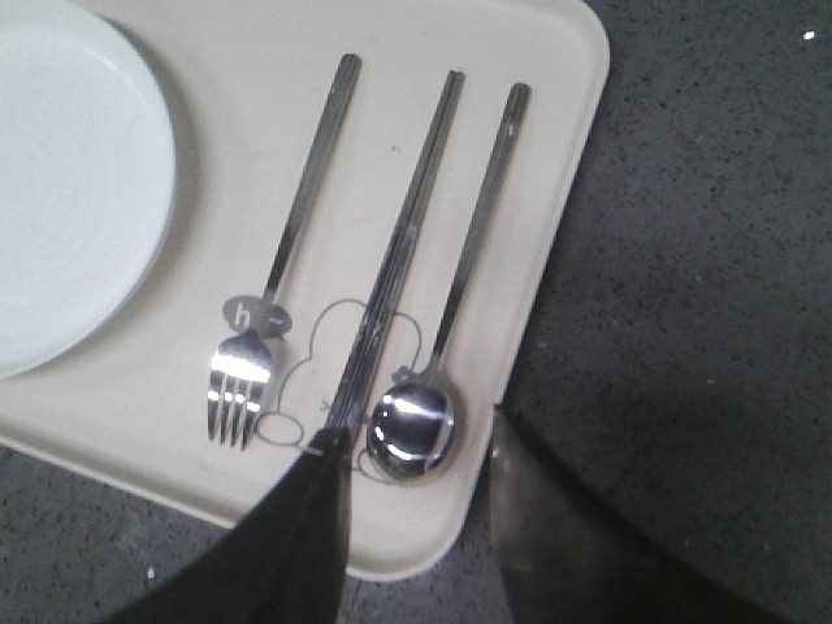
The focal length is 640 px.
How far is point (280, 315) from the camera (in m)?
0.284
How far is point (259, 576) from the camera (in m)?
0.070
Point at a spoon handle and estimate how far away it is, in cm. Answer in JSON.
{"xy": [518, 98], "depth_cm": 28.9}
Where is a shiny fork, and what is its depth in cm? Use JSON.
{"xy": [243, 360], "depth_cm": 28.0}
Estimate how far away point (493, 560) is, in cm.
26.3
